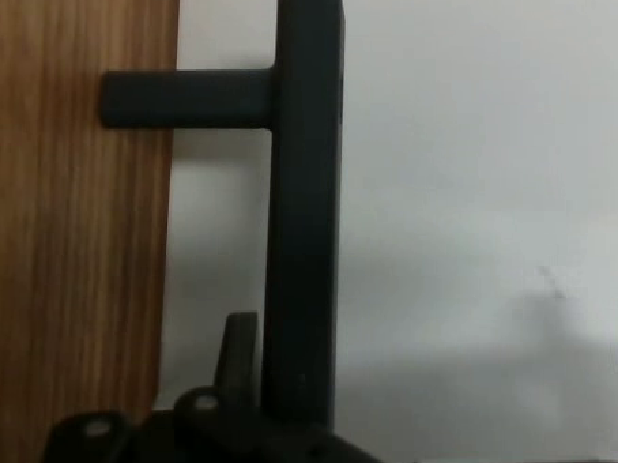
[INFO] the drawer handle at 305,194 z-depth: 6.4 inches
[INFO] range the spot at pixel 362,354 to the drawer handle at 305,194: 2.8 inches
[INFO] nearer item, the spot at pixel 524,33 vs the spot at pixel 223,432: the spot at pixel 223,432
